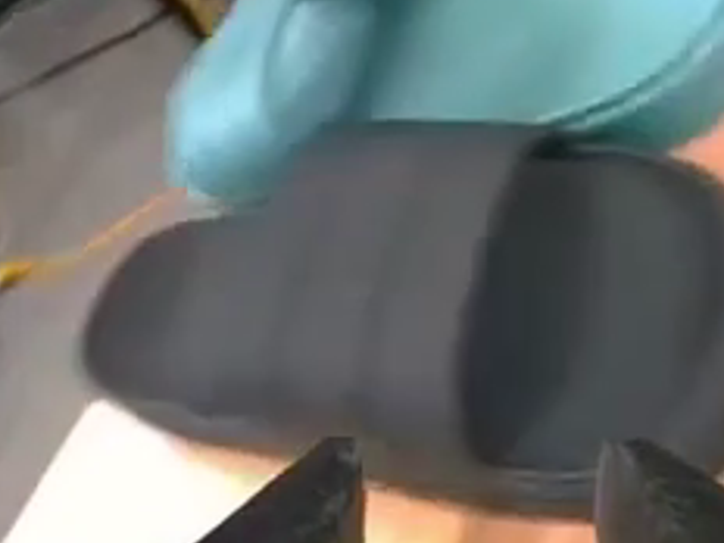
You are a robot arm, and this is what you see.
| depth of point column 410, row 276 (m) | 0.215 |
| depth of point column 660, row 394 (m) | 0.195 |
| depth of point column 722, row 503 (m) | 0.083 |
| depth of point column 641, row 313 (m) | 0.209 |
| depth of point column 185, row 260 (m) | 0.286 |
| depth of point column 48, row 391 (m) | 2.731 |
